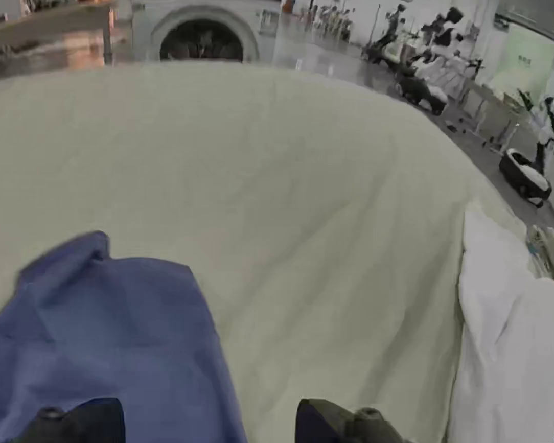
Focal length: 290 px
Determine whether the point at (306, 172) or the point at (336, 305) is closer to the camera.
Looking at the point at (306, 172) and the point at (336, 305), the camera sits closer to the point at (336, 305).

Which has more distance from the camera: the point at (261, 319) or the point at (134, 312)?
Between the point at (134, 312) and the point at (261, 319), the more distant from the lens is the point at (261, 319).

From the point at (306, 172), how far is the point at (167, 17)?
A straight line from the point at (306, 172) to the point at (167, 17) would be 1.076 metres long.

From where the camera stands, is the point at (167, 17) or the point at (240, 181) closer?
Comparing the point at (167, 17) with the point at (240, 181), the nearer to the camera is the point at (240, 181).

